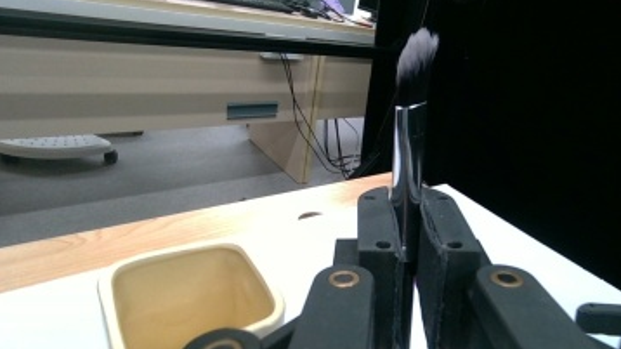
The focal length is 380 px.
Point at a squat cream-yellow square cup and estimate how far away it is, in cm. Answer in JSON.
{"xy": [179, 292], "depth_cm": 23.8}
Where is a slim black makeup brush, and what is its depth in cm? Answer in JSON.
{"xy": [403, 184], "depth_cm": 9.4}
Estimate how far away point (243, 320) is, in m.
0.26
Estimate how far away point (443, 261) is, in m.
0.08
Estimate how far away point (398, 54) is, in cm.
137.7
